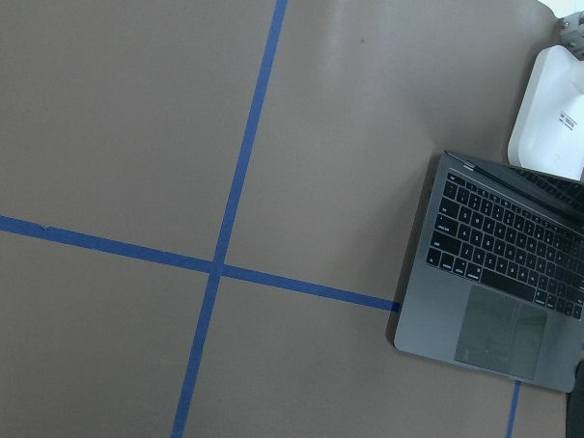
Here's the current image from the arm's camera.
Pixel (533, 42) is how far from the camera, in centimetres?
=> 55.0 cm
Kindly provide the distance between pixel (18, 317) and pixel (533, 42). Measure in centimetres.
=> 61.4 cm
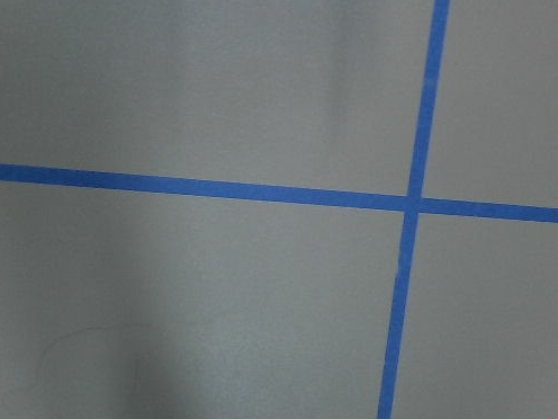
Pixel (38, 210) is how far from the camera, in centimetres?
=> 31.0 cm
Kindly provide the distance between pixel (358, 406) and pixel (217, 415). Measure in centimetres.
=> 9.6 cm
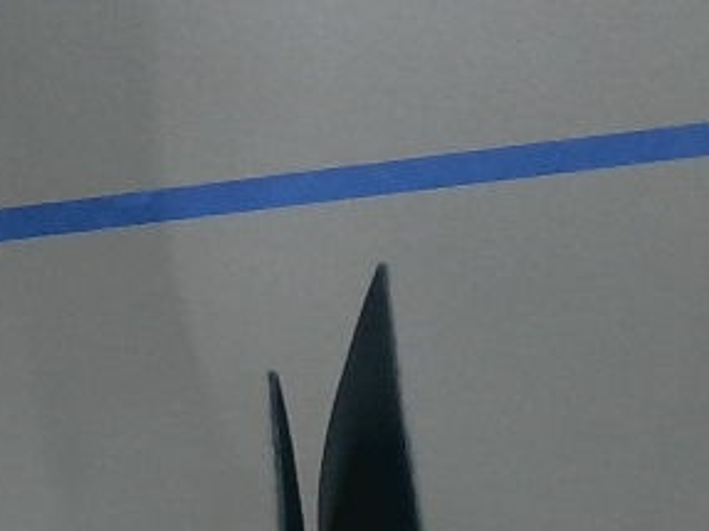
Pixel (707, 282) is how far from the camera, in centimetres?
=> 35.6 cm
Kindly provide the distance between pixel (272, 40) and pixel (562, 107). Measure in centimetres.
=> 8.9 cm
